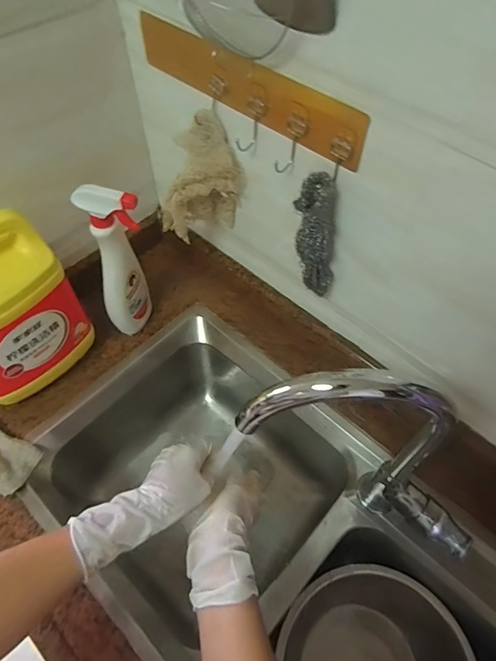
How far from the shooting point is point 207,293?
2.601 ft

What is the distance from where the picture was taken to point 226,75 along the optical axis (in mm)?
514

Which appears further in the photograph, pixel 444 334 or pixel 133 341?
pixel 133 341

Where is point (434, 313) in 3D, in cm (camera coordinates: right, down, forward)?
(23.7, -2.2, 55.5)

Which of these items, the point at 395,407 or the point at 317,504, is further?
the point at 317,504

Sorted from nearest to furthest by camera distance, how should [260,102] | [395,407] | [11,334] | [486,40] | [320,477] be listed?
[486,40]
[260,102]
[11,334]
[395,407]
[320,477]

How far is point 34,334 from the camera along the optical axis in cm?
59.1

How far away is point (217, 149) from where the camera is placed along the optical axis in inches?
22.72

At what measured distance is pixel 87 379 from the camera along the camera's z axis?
27.76 inches

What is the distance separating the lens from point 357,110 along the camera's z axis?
42.8cm

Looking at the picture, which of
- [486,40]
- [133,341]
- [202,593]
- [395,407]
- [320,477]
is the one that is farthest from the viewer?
[320,477]

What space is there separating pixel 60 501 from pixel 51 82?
1.899 feet

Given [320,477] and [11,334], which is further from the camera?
[320,477]

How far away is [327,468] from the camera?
2.697ft

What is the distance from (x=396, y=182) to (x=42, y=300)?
0.457m

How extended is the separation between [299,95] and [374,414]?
0.457 m

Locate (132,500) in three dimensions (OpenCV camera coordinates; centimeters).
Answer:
(-12.2, 18.1, 46.6)

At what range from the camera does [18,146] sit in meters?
0.582

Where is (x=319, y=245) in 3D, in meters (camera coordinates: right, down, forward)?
(0.086, -0.102, 0.529)

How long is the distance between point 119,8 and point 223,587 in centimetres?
69.9

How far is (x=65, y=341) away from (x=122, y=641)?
1.293ft

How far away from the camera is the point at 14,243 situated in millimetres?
540

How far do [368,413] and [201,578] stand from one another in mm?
359
